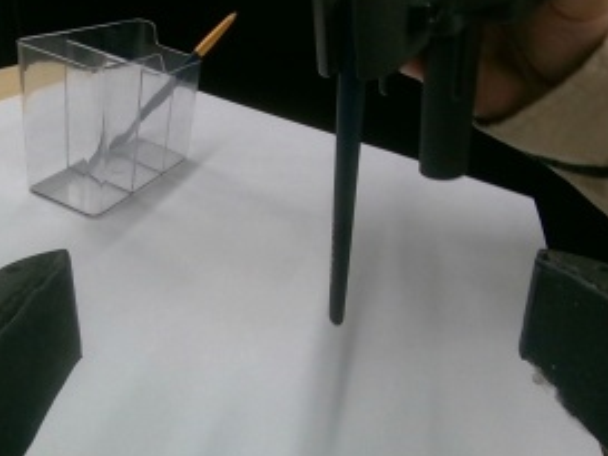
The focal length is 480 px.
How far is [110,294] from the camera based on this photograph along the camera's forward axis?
254 mm

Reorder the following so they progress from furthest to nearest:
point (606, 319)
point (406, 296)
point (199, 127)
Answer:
point (199, 127), point (406, 296), point (606, 319)

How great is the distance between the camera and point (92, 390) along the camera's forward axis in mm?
203

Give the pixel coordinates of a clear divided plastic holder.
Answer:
[103,116]

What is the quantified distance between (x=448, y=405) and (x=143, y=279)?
0.587 feet

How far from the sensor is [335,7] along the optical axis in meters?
0.127

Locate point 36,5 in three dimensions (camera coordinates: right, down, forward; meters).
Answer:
(-0.662, -0.554, 1.129)

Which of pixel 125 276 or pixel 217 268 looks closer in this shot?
pixel 125 276

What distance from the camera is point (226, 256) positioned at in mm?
310

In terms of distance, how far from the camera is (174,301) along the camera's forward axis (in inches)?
10.40

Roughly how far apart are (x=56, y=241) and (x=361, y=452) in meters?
0.207

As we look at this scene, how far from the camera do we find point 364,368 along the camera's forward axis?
26.2 centimetres

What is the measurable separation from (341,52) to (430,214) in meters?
0.319

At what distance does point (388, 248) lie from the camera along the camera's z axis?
371 millimetres

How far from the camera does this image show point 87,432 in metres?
0.187

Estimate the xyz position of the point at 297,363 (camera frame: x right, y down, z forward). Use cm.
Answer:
(-0.4, 7.1, 25.1)

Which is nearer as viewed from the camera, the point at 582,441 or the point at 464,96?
the point at 464,96

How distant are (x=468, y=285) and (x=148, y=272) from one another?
223mm
